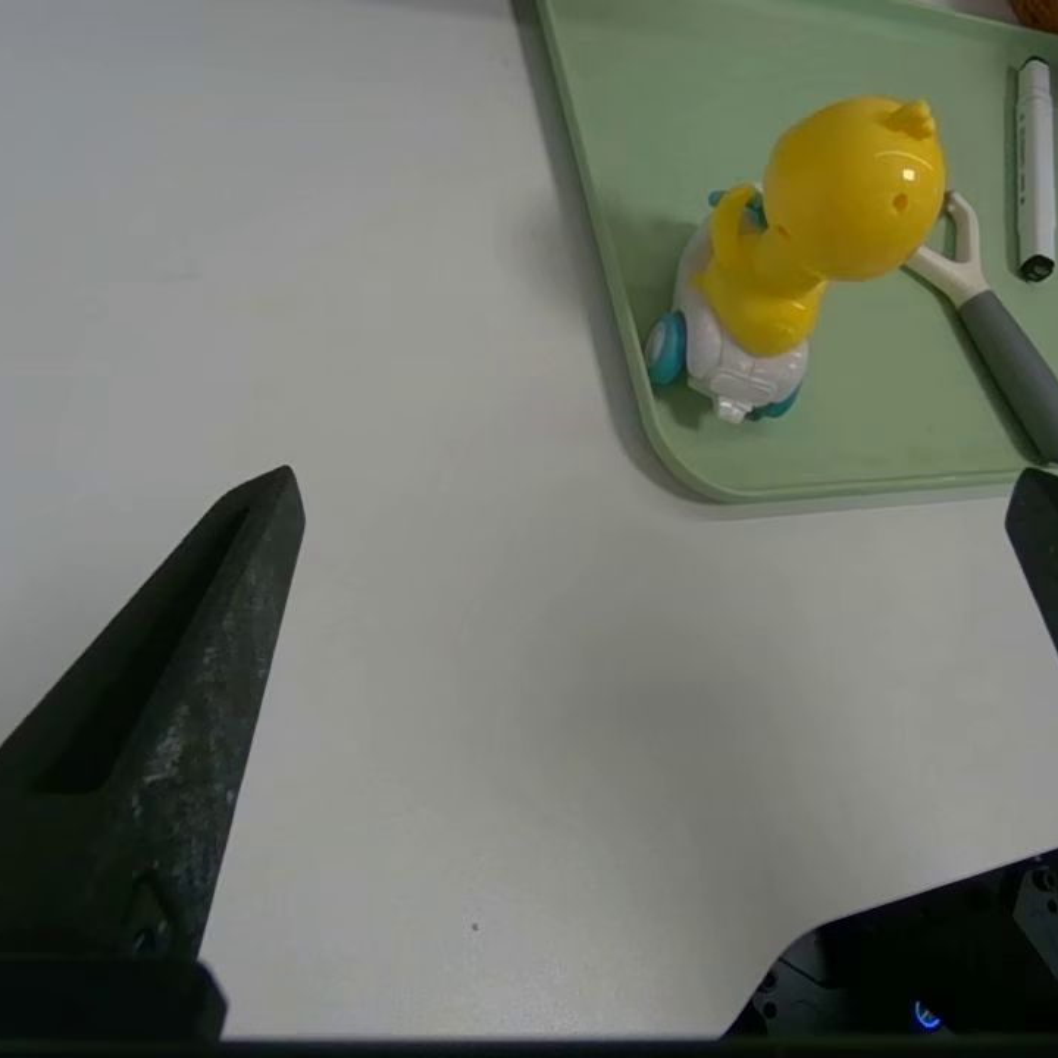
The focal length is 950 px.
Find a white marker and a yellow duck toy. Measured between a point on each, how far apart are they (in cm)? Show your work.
White marker: at (1032, 78), depth ≈ 51.1 cm
Yellow duck toy: at (855, 163), depth ≈ 26.8 cm
Gap across the image ≈ 22.0 cm
Depth gap = 51.1 - 26.8 = 24.3 cm
Total distance = √(gap across the image² + depth gap²) = √(22.0² + 24.3²) = 32.8 cm
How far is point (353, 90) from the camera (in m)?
0.35
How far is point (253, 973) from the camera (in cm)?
24.1
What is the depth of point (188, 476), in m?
0.28
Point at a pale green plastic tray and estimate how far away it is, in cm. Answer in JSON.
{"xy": [692, 75], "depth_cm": 42.4}
